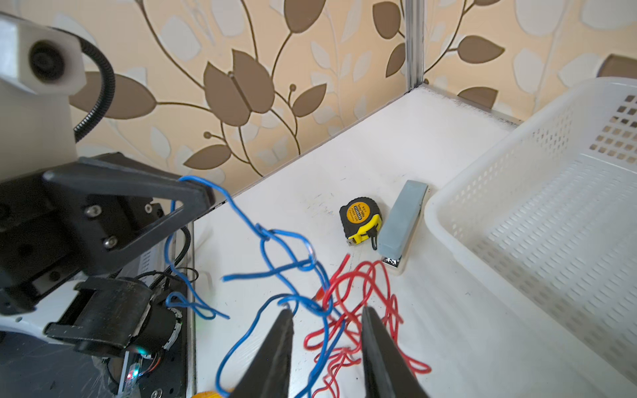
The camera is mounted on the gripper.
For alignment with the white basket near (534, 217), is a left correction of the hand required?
no

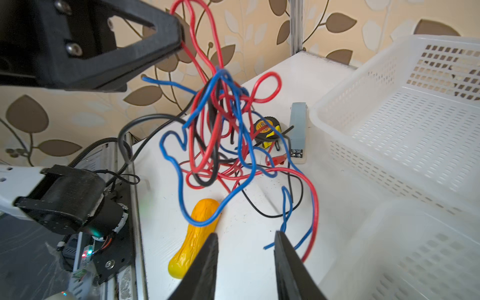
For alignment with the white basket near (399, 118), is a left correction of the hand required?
no

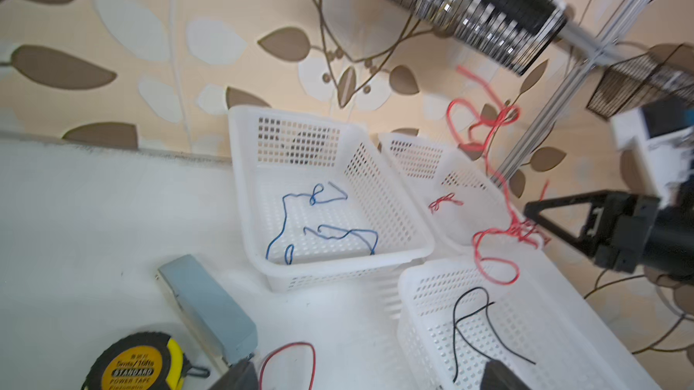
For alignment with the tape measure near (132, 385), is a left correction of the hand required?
yes

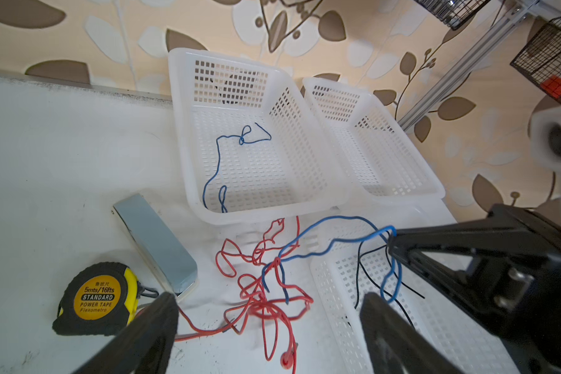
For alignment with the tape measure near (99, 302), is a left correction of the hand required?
yes

